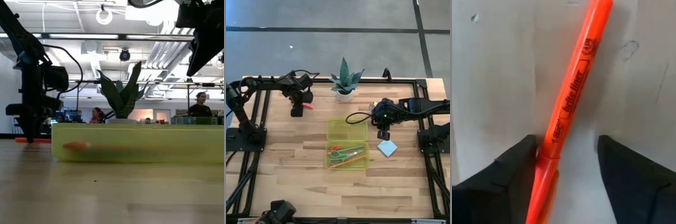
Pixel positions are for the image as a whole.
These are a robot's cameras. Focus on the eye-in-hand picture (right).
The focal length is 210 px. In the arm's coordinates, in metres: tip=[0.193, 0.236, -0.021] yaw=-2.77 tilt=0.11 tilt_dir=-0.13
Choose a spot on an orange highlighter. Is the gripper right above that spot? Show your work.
Orange highlighter: pixel (571, 97)
Spot straight below the gripper: (571, 145)
Error right in the picture ≈ 0.000 m
Error up in the picture ≈ 0.029 m
Picture right, in the arm's axes = (cos(yaw), sin(yaw)) = (cos(-2.77), sin(-2.77)) = (-0.932, -0.363)
Picture up, in the arm's axes = (-sin(yaw), cos(yaw)) = (0.363, -0.932)
Move = error right · picture right + error up · picture up = 0.000 · (-0.932, -0.363) + 0.029 · (0.363, -0.932) = (0.011, -0.027) m
New position = tip + move = (0.193, 0.236) + (0.011, -0.027) = (0.204, 0.209) m
Distance to move = √(0.011² + (-0.027)²) = 0.029 m
Lined up (within 0.02 m)? 0.029 ≥ 0.02, so no
